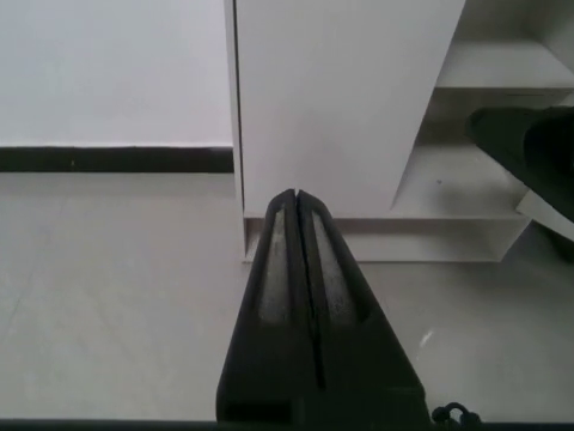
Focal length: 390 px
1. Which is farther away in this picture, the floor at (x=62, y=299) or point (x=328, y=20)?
The floor at (x=62, y=299)
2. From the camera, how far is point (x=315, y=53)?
About 403 millimeters
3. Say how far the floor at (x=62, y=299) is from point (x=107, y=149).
About 292 millimeters
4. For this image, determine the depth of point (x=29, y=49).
About 602 millimeters
